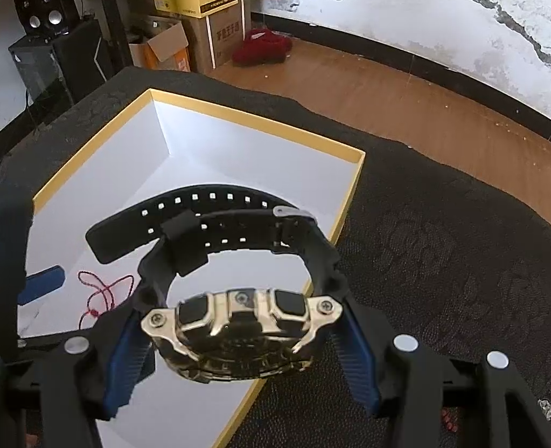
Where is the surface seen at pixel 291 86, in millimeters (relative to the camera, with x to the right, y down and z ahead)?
(73, -554, 1257)

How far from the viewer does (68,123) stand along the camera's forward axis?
45.1 cm

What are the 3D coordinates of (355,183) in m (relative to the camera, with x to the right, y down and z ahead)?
(0.063, -0.031, 0.252)

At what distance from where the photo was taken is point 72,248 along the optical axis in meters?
0.30

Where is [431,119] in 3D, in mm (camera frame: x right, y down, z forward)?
(635, -400, 1173)

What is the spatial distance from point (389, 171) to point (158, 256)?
35.6 centimetres

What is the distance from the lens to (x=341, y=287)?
0.10 meters

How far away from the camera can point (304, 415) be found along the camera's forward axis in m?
0.25

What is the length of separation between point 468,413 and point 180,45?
4.258 feet

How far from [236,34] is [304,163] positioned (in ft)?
4.19

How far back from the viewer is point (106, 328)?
8.2cm

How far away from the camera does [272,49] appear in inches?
51.74

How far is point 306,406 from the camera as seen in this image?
0.829 ft

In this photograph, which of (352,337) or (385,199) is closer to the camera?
(352,337)

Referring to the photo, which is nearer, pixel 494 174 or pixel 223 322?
pixel 223 322

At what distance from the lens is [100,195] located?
1.031 feet

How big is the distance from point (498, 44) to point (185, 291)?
1500 millimetres

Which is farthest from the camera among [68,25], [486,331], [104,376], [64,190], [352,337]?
[68,25]

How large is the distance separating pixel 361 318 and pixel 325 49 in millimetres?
1628

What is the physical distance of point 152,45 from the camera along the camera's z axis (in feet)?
3.18

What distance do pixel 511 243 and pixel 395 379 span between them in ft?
1.26

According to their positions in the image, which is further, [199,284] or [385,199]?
[385,199]

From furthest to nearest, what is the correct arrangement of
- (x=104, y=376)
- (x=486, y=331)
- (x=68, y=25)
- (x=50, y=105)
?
1. (x=50, y=105)
2. (x=68, y=25)
3. (x=486, y=331)
4. (x=104, y=376)
